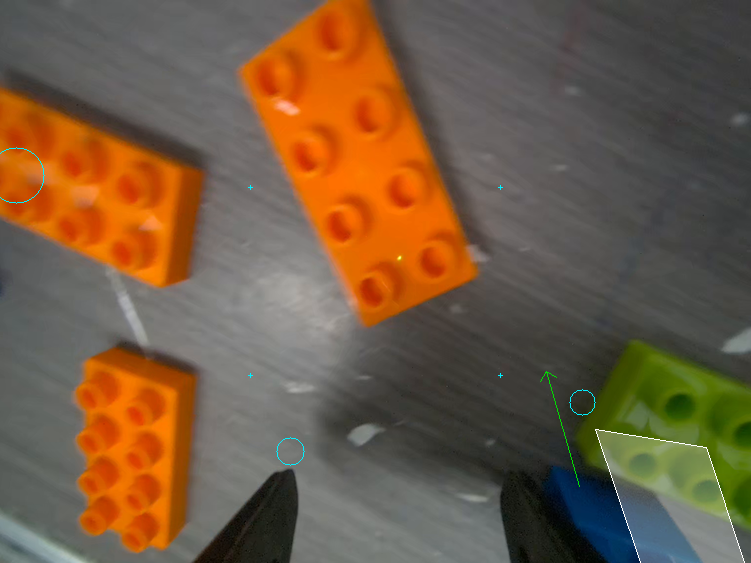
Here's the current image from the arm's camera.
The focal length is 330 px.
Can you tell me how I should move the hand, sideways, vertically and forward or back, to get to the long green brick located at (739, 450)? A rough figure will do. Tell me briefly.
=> The move is 8 cm to the right, 2 cm up and 1 cm back.
